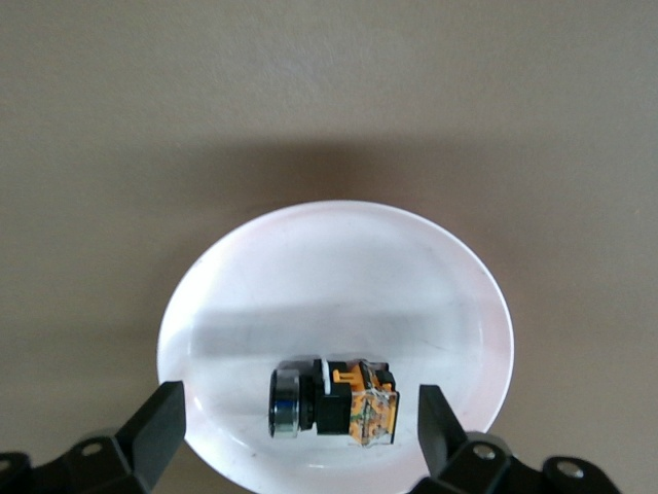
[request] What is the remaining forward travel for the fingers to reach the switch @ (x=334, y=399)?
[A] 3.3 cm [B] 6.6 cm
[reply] A
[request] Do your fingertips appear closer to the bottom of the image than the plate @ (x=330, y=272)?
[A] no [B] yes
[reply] B
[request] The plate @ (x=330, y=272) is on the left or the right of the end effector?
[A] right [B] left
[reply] A
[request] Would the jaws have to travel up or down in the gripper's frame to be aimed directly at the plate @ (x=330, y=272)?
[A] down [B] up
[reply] B
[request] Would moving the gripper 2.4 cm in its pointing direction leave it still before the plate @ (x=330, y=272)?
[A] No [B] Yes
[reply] B
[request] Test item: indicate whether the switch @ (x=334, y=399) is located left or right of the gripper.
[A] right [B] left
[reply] A
